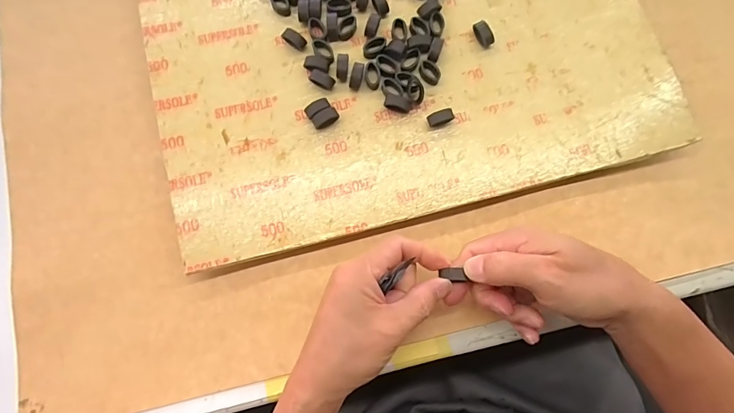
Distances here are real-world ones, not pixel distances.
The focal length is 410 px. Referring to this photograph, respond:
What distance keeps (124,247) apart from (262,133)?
0.494ft

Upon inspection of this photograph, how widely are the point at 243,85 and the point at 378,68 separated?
4.63 inches

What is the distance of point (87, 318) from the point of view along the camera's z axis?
32.9 cm

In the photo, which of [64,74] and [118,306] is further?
[64,74]

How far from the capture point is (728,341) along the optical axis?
2.897 feet

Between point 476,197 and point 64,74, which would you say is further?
point 64,74

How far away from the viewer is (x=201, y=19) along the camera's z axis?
0.367 metres

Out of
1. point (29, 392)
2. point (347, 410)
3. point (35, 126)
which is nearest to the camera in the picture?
point (29, 392)

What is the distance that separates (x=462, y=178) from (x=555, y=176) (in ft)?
0.251

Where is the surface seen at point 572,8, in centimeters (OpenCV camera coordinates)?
(18.6, -17.9, 37.1)

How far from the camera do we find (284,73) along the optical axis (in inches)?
14.08

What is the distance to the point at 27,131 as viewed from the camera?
1.191ft

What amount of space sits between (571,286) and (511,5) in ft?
0.850

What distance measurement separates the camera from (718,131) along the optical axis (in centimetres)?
36.0

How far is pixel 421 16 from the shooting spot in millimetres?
359

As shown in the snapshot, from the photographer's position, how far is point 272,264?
1.113ft

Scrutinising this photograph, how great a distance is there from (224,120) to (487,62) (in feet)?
0.766

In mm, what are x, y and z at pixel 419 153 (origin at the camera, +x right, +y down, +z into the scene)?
(44, -44, 344)

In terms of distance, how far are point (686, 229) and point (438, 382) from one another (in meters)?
0.293

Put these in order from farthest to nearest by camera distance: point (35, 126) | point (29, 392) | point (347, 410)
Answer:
1. point (347, 410)
2. point (35, 126)
3. point (29, 392)

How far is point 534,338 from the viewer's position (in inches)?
11.53

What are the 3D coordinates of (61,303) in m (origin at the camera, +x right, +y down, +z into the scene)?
(-0.246, 0.078, 0.329)

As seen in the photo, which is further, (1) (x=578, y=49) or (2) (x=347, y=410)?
(2) (x=347, y=410)
